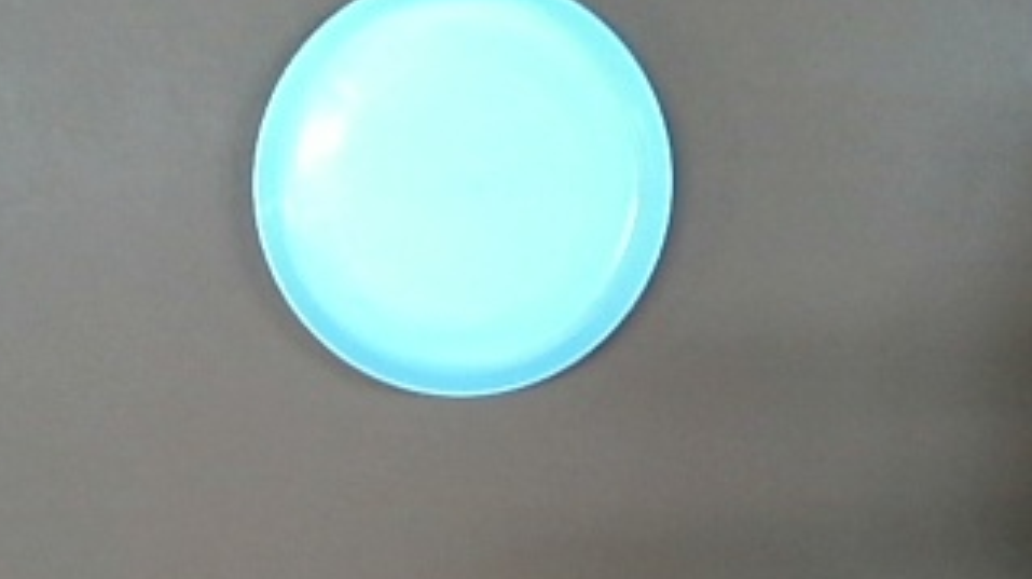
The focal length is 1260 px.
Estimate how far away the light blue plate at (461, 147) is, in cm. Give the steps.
True span ≈ 18.4 cm
Opposite edges: (257, 184), (671, 184)
Span in pixels = 671 − 257 = 414 px
Depth = focal length × true span / span in pixels = 1260 × 18.4 / 414 = 56.0 cm
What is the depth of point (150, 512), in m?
0.604
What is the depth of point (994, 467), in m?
0.596
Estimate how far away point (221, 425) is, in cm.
59.6
